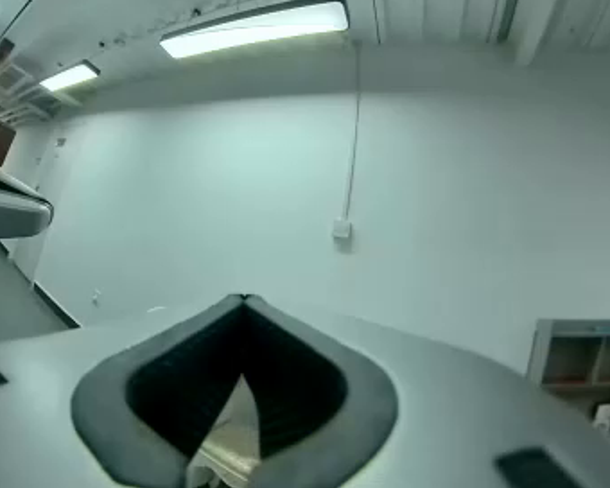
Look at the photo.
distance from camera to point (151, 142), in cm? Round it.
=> 164 cm
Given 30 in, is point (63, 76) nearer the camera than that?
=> No
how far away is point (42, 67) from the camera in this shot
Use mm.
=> 1491 mm
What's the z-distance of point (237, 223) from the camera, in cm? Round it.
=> 141 cm
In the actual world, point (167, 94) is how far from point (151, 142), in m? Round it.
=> 0.44 m
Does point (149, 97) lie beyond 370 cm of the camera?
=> No
